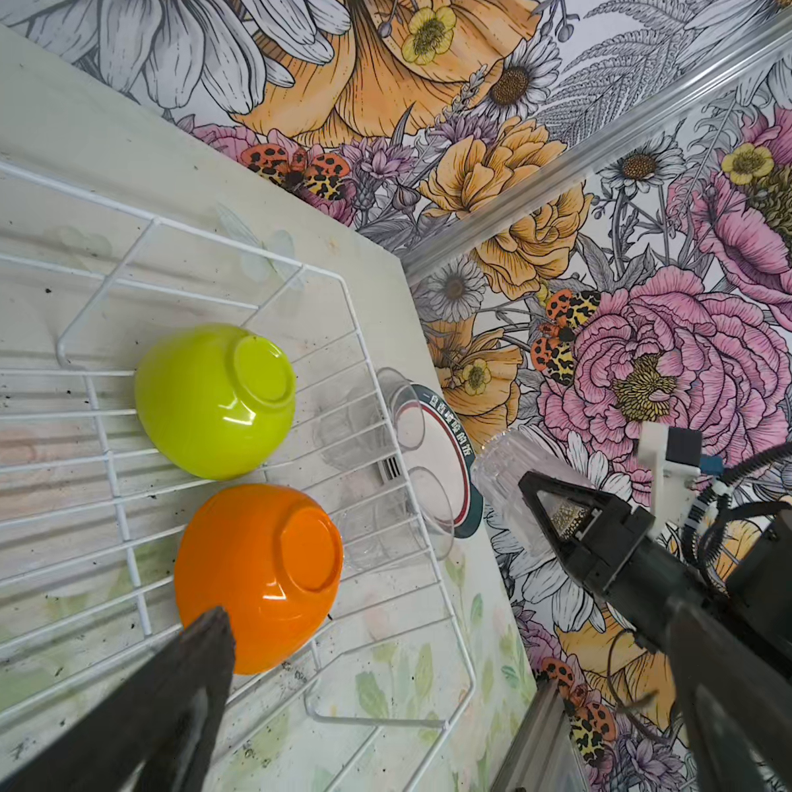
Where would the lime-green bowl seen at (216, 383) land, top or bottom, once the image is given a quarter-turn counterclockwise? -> bottom
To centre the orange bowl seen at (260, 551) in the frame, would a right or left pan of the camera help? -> left
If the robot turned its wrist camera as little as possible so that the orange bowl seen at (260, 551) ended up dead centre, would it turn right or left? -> left
